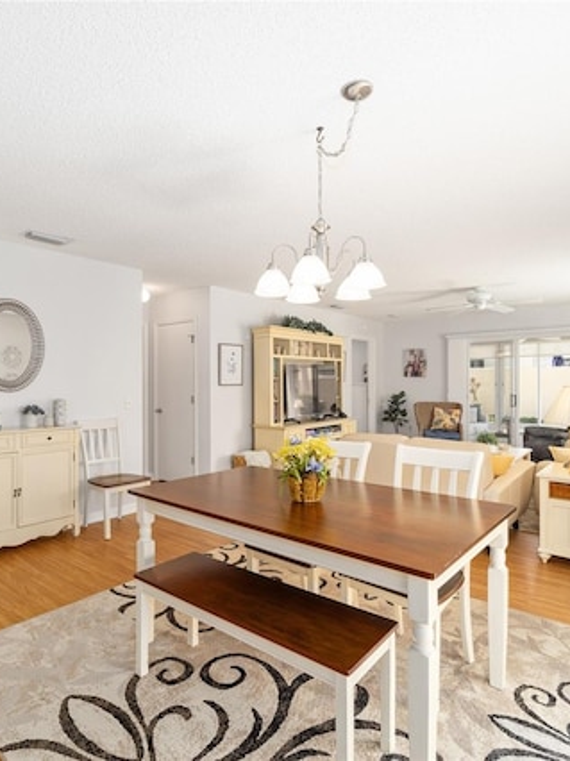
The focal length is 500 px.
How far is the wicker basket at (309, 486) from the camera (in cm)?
225.2
